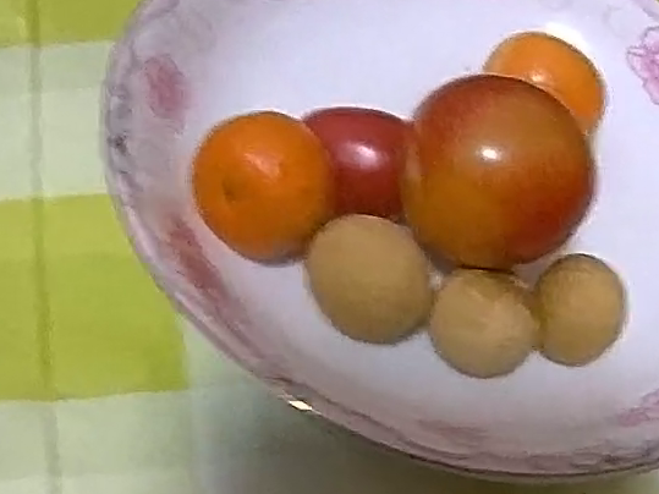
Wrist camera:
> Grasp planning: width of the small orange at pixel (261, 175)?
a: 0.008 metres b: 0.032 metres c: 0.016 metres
b
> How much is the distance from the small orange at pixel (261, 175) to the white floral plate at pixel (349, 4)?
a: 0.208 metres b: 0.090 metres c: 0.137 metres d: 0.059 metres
b
